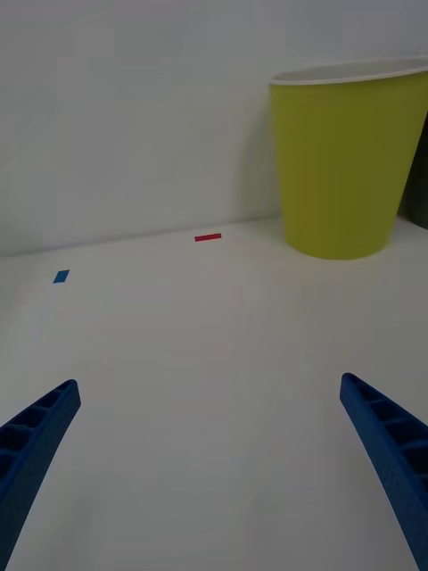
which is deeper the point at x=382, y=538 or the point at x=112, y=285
The point at x=112, y=285
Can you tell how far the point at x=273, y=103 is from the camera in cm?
Approximately 43.8 cm
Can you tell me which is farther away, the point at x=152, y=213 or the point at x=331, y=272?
The point at x=152, y=213
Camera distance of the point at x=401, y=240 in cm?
Approximately 52.1 cm
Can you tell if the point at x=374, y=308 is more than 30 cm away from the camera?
Yep
